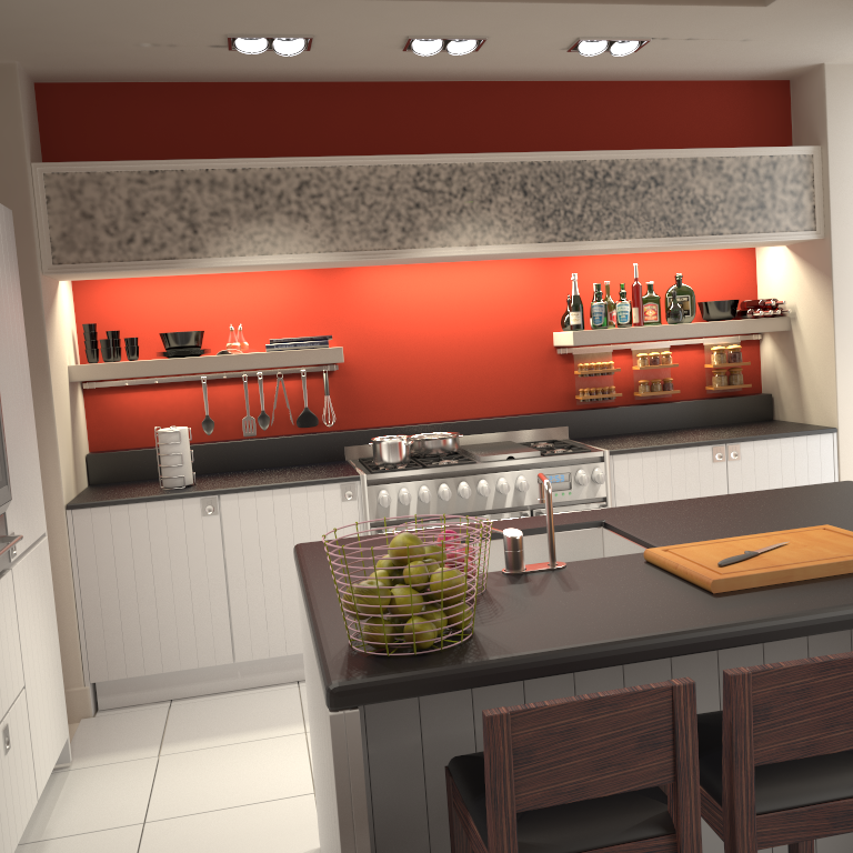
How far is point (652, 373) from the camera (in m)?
5.95
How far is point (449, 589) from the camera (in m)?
2.07
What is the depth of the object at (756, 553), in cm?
247.8
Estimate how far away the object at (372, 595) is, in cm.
200.1
